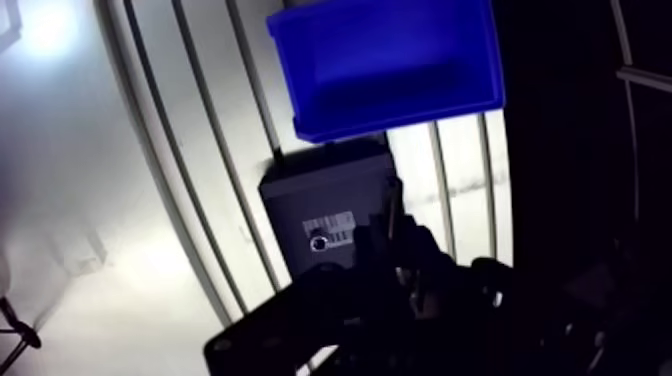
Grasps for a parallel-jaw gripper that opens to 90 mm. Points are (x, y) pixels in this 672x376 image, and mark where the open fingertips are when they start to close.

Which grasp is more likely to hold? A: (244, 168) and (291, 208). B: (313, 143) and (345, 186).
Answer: A

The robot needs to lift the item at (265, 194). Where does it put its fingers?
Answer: [[263, 160], [310, 194]]

